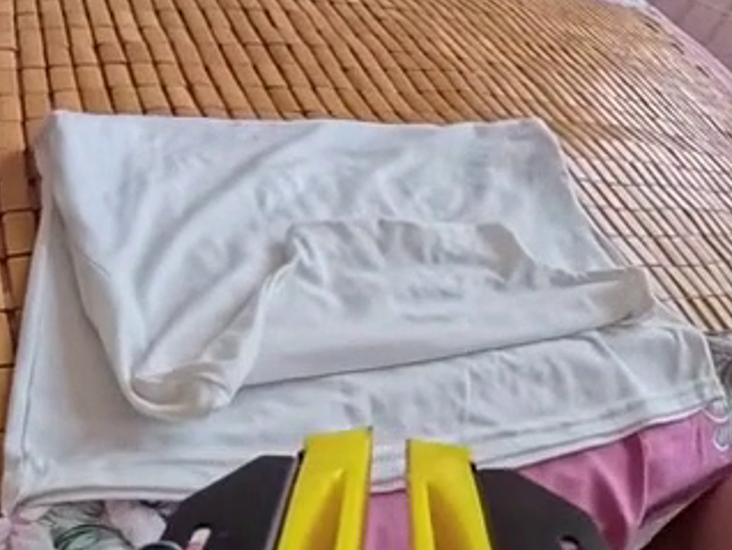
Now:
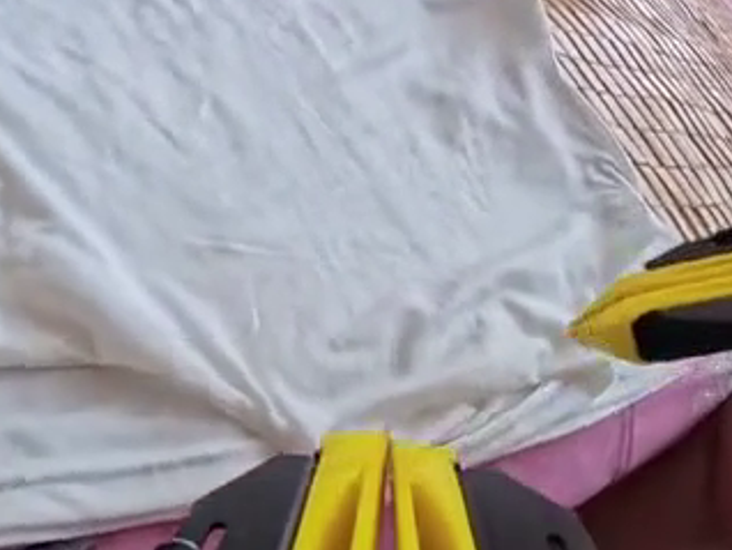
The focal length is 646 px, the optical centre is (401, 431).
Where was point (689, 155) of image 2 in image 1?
[701, 254]
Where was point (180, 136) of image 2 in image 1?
[286, 267]
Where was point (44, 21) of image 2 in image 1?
[181, 181]
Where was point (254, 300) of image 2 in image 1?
[342, 380]
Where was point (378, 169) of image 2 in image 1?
[432, 286]
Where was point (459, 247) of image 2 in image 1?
[494, 341]
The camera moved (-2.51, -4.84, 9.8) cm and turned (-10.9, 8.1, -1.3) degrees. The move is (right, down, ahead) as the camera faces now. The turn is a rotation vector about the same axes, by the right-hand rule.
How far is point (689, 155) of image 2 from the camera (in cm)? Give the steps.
Match in image 1: (701, 254)
Lens distortion: too large to triangulate
Depth by eye ~ 54.0 cm
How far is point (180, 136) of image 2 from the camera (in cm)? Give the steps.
Match in image 1: (286, 267)
Lens distortion: too large to triangulate
Depth by eye ~ 27.8 cm
